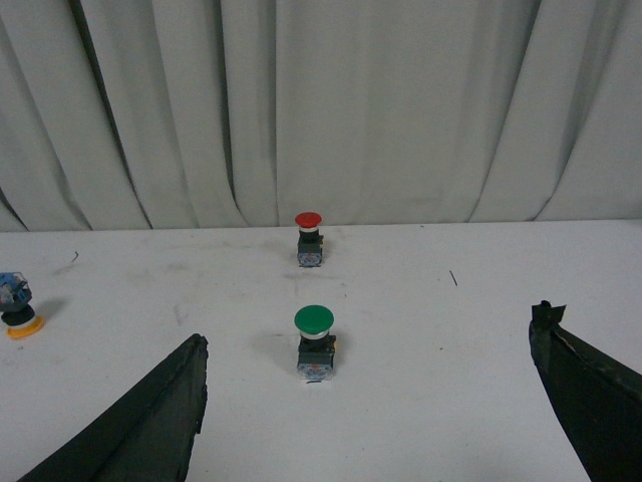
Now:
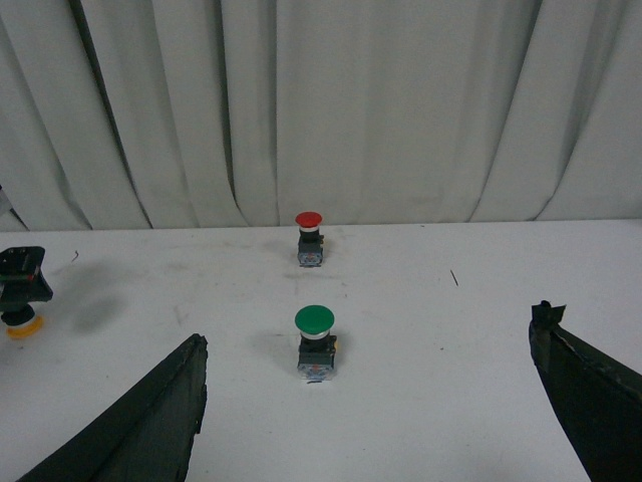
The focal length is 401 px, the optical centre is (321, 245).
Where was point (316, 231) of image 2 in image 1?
[315, 231]
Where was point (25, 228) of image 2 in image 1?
[25, 228]
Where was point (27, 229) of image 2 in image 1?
[27, 229]
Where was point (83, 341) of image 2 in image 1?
[83, 342]
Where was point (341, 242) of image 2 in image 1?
[341, 242]
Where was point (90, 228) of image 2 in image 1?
[90, 229]
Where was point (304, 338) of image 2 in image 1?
[303, 338]
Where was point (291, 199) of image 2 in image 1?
[290, 199]
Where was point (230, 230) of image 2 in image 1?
[229, 230]
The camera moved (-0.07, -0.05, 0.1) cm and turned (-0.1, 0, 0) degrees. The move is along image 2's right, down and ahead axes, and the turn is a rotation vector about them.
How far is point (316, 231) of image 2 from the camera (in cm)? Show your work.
Same point in image 1: (315, 231)
Lens distortion: small
Without the rotation = (315, 231) rotated by (0.1, 0, 0) degrees = (315, 230)
Disparity in x = 315 - 316 = -1 px, too small to triangulate
Depth by eye: about 57.5 cm
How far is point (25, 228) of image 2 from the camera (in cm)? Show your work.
Same point in image 1: (25, 228)
Lens distortion: small
Without the rotation = (25, 228) rotated by (0.1, 0, 0) degrees = (25, 227)
Disparity in y = 227 - 228 = -1 px, too small to triangulate
Depth by eye: about 71.7 cm
